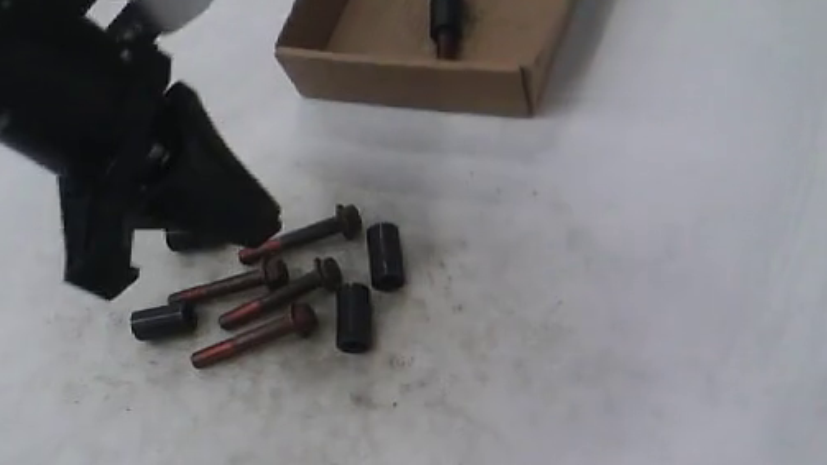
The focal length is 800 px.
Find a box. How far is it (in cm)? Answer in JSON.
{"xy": [398, 82], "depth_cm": 45.8}
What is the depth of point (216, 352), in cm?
44.2
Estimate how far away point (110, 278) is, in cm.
30.8
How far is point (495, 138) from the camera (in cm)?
44.9
